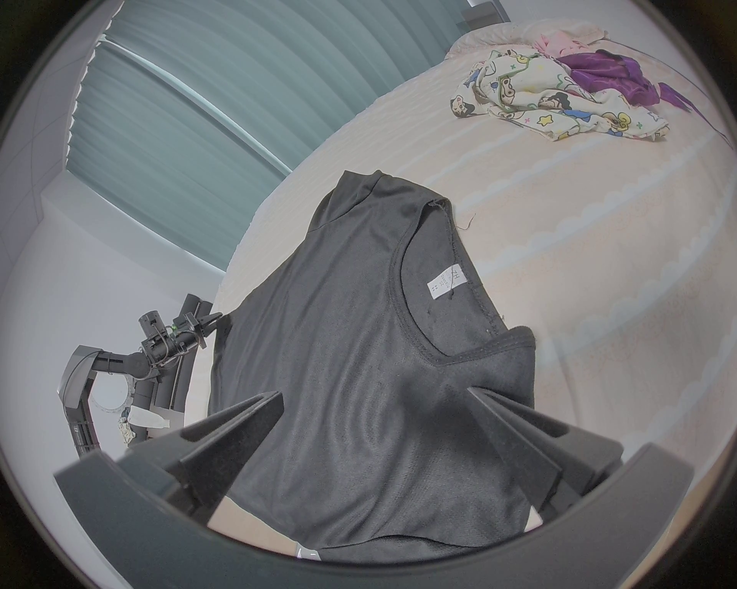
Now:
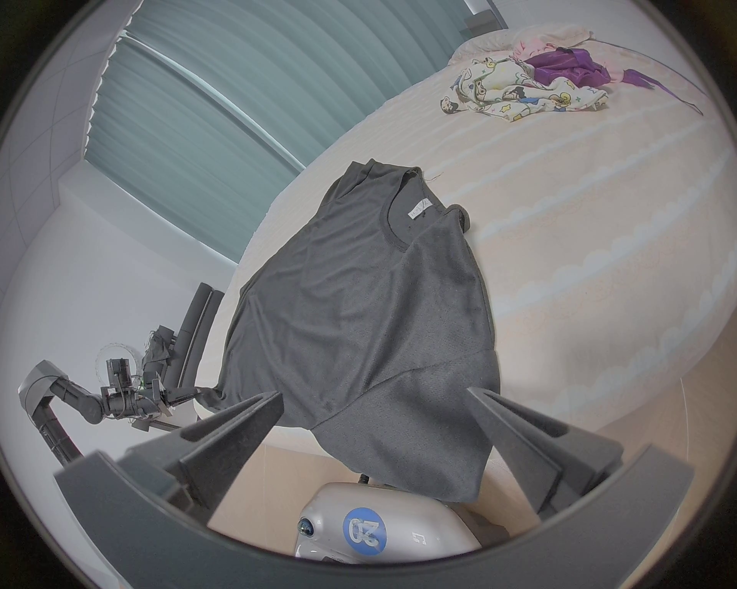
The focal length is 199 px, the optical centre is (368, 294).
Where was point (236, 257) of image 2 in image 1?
[223, 265]
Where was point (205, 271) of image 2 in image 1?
[192, 282]
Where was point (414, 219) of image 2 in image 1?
[436, 300]
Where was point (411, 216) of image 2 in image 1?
[432, 293]
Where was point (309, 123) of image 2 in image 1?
[294, 124]
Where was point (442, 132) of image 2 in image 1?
[458, 144]
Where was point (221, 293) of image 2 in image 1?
[209, 305]
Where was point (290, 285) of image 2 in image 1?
[273, 346]
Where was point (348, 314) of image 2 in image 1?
[347, 431]
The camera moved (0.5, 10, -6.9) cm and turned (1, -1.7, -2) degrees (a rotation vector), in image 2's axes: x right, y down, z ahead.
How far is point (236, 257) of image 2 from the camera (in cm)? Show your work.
In image 1: (223, 265)
Lens distortion: too large to triangulate
Depth ~ 228.4 cm
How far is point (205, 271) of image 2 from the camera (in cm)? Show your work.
In image 1: (192, 282)
Lens distortion: too large to triangulate
Depth ~ 198.7 cm
